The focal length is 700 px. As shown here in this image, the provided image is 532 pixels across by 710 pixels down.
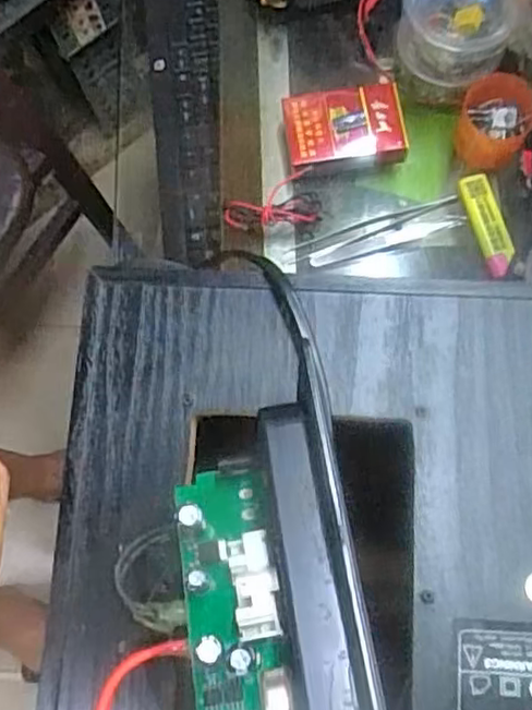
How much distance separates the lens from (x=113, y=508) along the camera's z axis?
9.08 inches

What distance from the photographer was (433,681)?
0.213 meters

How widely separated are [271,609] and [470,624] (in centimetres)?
7.2

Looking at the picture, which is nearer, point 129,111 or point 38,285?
point 38,285

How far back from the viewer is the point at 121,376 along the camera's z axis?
242mm

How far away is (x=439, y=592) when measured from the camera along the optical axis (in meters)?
0.218

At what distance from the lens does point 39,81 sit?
1.315m

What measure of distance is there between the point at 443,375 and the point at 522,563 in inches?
2.57

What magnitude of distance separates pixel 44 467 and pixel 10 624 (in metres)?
0.272

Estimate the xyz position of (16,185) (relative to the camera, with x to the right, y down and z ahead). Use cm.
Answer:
(-30.6, -20.8, 88.1)

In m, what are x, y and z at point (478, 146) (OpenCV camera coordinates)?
(0.160, -0.157, 0.522)

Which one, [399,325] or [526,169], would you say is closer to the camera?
[399,325]

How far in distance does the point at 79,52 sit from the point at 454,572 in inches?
47.79

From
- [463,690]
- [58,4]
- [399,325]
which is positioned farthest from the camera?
[58,4]

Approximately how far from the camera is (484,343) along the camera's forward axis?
0.236 m

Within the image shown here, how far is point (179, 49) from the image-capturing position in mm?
703

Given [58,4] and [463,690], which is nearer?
[463,690]

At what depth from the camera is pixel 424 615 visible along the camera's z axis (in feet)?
0.712

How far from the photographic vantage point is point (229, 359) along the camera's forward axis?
24.2 cm

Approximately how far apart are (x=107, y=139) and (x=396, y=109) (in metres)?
1.083

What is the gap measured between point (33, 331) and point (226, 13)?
2.790 feet

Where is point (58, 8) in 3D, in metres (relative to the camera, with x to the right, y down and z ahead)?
(-0.314, -0.526, 1.083)

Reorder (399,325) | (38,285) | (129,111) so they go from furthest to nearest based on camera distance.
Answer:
(129,111)
(38,285)
(399,325)
